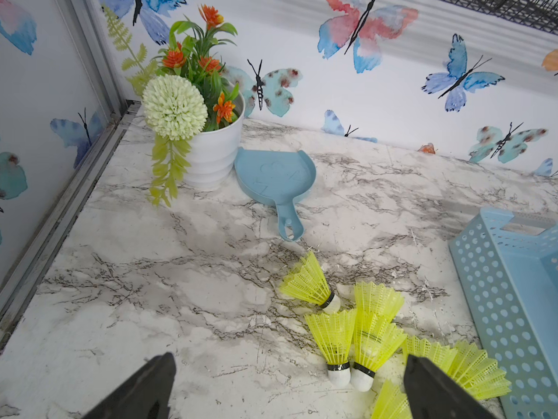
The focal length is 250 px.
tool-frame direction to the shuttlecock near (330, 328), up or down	Down
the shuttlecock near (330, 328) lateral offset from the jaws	Right 4.9cm
